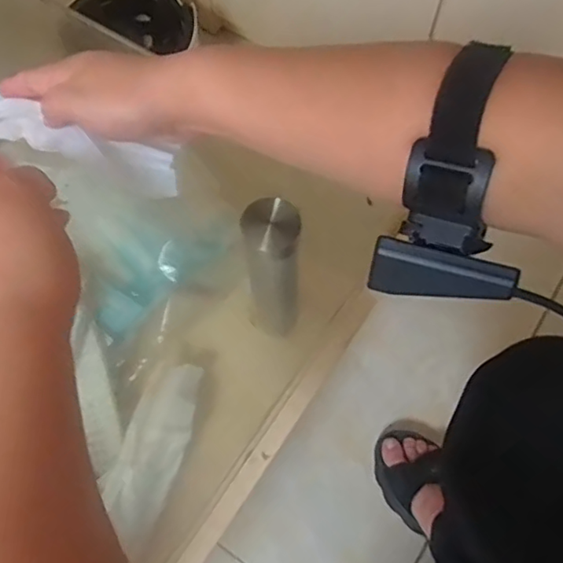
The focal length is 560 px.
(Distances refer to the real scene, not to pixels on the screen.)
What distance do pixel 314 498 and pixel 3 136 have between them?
606 millimetres

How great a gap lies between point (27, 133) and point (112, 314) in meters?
0.174

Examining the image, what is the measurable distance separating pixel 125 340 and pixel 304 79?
293 millimetres

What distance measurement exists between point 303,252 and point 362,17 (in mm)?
523

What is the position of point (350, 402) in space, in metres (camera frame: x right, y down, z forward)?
(0.099, 0.174, 0.808)

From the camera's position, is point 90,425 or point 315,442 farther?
point 315,442

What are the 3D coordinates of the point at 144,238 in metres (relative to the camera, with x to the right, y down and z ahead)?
(-0.123, -0.038, 0.500)

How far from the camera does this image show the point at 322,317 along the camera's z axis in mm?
514

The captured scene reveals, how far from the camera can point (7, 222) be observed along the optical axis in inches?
10.53

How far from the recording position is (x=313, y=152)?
0.292 meters

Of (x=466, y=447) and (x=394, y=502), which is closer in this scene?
(x=466, y=447)

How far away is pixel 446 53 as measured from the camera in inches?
9.91

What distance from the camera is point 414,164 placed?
0.253 meters

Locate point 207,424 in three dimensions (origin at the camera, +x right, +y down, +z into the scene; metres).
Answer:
(-0.064, 0.125, 0.485)

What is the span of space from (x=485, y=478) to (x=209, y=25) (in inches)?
38.77

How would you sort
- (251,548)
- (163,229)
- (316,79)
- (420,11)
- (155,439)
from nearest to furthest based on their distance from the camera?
(316,79)
(155,439)
(163,229)
(251,548)
(420,11)

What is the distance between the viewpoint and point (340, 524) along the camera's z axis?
0.755m

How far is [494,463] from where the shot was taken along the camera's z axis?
1.495 ft

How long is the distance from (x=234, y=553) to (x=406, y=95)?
2.141 feet

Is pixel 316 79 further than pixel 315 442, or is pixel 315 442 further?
pixel 315 442

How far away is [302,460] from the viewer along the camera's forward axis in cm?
77.9

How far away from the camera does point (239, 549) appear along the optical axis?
726 millimetres

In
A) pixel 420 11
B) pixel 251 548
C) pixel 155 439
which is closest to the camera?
pixel 155 439
